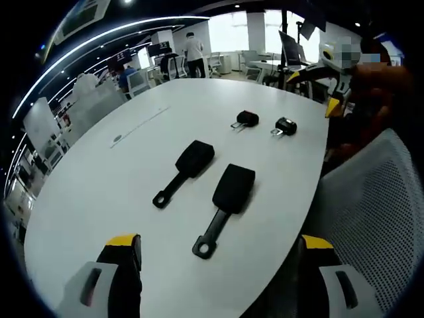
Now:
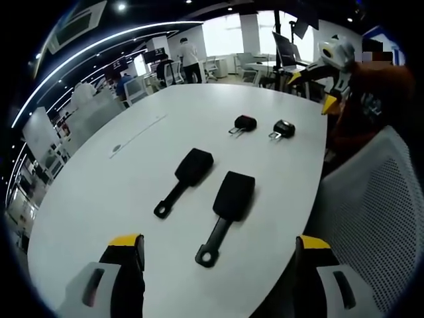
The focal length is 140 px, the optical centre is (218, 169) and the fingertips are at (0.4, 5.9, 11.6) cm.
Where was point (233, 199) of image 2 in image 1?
[233, 191]
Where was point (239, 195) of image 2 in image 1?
[239, 187]
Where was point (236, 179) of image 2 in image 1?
[236, 171]
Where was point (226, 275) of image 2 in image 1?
[222, 268]
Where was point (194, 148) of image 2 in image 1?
[196, 140]
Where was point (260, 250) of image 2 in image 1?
[258, 243]
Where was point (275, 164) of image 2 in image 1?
[276, 160]
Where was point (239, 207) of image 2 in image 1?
[238, 200]
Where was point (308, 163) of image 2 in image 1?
[308, 161]
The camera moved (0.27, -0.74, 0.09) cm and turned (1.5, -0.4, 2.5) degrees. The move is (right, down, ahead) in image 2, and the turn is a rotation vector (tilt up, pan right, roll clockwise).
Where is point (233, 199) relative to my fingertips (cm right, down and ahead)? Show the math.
In image 1: (233, 191)
Lens distortion: small
Corrected for the turn = (233, 191) rotated by (-1.5, 0.4, -2.5) degrees = (235, 194)
Disparity in y = 194 − 199 = -5 px, too small to triangulate
Estimated depth ≈ 20.5 cm
Right of the camera = (x − centre x) × depth ÷ focal length = (233 − 218) × 20.5 ÷ 140 = 2.2 cm
Down from the camera = (y − centre y) × depth ÷ focal length = (199 − 169) × 20.5 ÷ 140 = 4.4 cm
Offset = (right, down, depth) − fingertips = (2.2, 4.4, 20.5) − (0.4, 5.9, 11.6) = (1.8, -1.5, 8.9) cm
Between the fingers? no
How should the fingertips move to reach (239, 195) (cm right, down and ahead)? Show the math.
In image 1: (239, 187)
Lens distortion: small
Corrected for the turn = (239, 187) rotated by (-1.5, 0.4, -2.5) degrees = (241, 190)
Disparity in y = 190 − 195 = -5 px, too small to triangulate
Estimated depth ≈ 20.6 cm
Right of the camera = (x − centre x) × depth ÷ focal length = (239 − 218) × 20.6 ÷ 140 = 3.1 cm
Down from the camera = (y − centre y) × depth ÷ focal length = (195 − 169) × 20.6 ÷ 140 = 3.8 cm
Offset = (right, down, depth) − fingertips = (3.1, 3.8, 20.6) − (0.4, 5.9, 11.6) = (2.7, -2.1, 9.0) cm
Between the fingers? no
